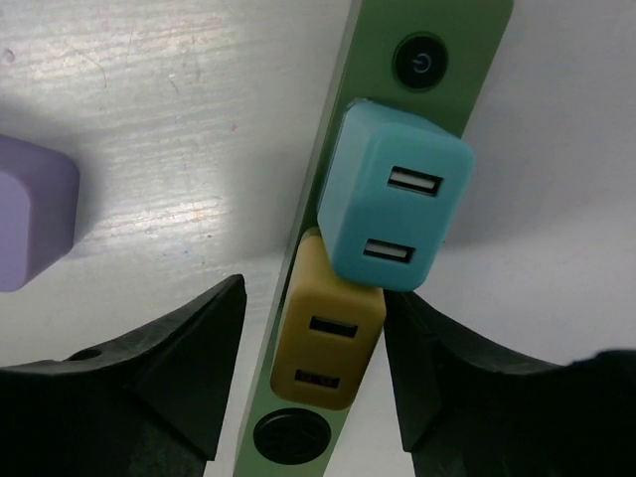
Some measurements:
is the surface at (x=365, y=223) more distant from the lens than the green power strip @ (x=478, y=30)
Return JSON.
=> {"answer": false}
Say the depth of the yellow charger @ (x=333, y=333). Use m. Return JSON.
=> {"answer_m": 0.103}
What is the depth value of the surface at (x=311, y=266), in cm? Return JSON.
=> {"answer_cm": 10.6}
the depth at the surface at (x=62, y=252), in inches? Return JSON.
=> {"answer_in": 6.4}
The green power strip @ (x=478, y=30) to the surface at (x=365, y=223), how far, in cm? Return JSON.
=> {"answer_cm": 7.5}
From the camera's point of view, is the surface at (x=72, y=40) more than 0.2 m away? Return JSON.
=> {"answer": false}
